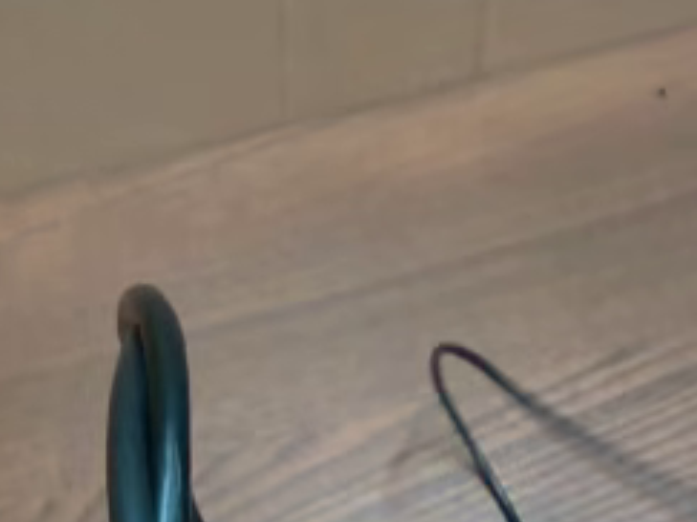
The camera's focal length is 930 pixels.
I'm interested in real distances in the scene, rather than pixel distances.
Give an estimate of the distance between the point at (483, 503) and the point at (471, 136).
285mm.
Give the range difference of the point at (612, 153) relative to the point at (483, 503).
184mm.
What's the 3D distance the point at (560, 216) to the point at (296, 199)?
166mm.
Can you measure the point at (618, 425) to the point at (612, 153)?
218mm.
